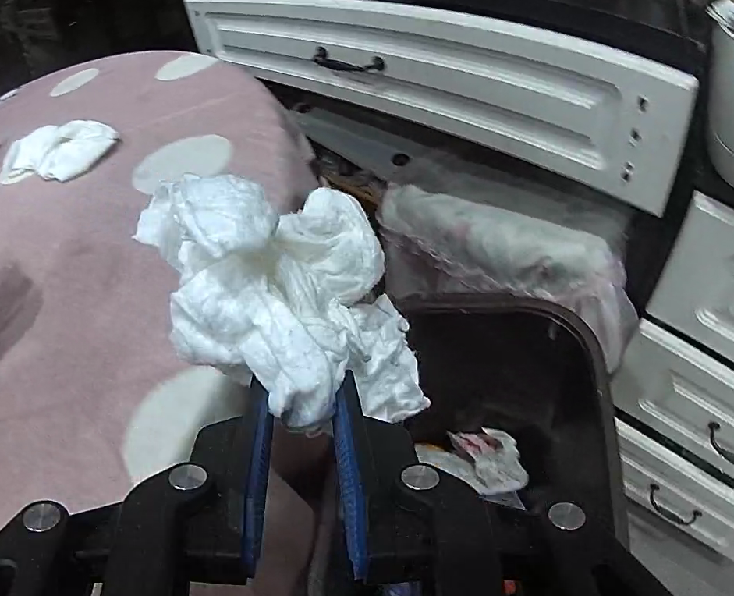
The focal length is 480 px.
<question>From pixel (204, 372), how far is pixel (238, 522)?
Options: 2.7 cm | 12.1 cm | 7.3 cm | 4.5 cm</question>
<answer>12.1 cm</answer>
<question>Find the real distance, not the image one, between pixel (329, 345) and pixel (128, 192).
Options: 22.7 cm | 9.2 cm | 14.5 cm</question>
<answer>22.7 cm</answer>
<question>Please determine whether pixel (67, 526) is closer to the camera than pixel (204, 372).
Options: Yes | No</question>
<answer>Yes</answer>
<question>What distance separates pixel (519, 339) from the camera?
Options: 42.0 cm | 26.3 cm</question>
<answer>42.0 cm</answer>
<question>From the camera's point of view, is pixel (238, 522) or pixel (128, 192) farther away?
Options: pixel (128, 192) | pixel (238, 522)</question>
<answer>pixel (128, 192)</answer>
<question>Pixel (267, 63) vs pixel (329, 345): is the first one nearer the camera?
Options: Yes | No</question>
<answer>No</answer>
